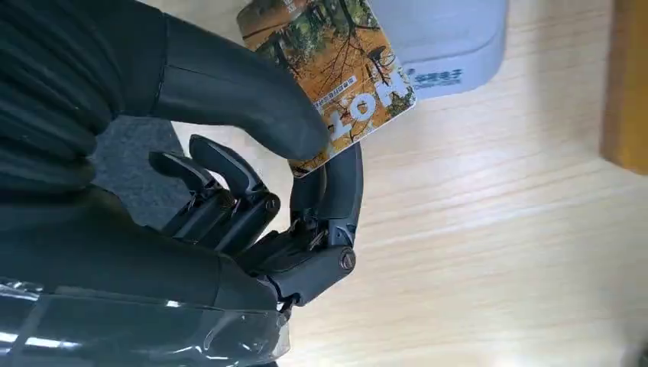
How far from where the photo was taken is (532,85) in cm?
18.0

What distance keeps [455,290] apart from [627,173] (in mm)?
131

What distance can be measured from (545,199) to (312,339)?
205mm

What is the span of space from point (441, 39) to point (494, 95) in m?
0.048

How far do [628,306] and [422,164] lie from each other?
0.666ft

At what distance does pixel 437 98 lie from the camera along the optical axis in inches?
7.31

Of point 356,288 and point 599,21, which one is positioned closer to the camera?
point 599,21

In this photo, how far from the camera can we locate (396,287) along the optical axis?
24.8 centimetres

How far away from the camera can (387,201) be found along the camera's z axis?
8.50 inches

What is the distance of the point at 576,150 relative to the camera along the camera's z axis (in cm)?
19.6

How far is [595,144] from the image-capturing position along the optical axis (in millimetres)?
193

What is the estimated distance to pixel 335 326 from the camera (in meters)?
0.269

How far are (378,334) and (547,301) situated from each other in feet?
0.430

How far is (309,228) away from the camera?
0.132 metres

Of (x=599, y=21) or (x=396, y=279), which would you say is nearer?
(x=599, y=21)

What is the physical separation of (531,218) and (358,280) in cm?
12.6

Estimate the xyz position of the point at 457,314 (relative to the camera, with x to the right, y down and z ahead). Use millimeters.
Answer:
(104, 101, 257)

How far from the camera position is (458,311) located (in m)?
0.256

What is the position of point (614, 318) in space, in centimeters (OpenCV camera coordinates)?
(22.4, 10.2, 25.3)

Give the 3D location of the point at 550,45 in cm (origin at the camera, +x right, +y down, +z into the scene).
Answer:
(11.8, -7.3, 17.1)
